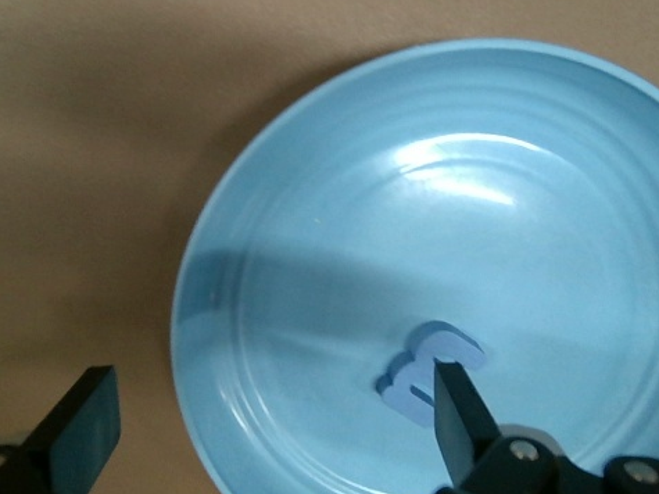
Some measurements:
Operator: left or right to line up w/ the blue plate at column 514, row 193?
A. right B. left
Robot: A
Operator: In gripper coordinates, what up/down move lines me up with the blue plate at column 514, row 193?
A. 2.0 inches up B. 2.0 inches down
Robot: A
